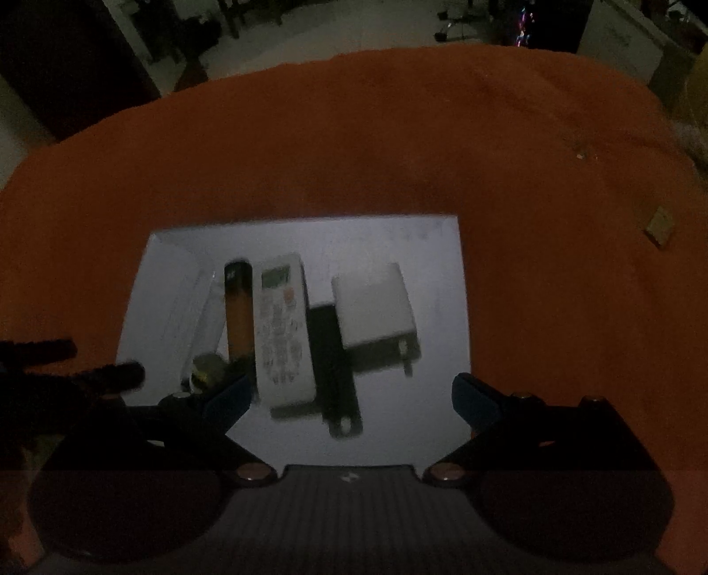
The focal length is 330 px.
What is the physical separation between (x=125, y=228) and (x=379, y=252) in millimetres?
401

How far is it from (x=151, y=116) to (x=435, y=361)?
0.725m

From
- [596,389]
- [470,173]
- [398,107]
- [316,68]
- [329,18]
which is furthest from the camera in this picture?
[329,18]

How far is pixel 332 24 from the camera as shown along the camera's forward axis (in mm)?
1507

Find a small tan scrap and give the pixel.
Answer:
(659,225)

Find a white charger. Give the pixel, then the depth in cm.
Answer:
[375,309], 24.5 cm

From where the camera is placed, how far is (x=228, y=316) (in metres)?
0.269

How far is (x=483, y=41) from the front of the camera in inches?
46.59

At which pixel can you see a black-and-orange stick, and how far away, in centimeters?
(239, 314), 26.9 centimeters

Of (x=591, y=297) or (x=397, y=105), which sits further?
(x=397, y=105)

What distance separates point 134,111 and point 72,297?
493 millimetres

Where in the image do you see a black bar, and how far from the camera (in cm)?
[333, 368], 24.6 cm

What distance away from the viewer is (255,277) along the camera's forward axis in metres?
0.286

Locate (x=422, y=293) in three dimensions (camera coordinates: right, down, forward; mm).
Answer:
(55, -6, 275)

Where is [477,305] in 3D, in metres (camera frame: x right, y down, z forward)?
(0.113, 0.005, 0.293)

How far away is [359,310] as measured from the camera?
0.811ft

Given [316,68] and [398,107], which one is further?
[316,68]

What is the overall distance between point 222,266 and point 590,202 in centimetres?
42.5

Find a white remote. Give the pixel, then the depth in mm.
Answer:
(283, 335), 257 mm

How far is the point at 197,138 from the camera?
0.455 m

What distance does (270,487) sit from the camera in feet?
0.173

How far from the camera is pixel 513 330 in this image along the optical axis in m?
0.279

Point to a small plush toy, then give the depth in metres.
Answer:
(208, 368), 0.245 metres
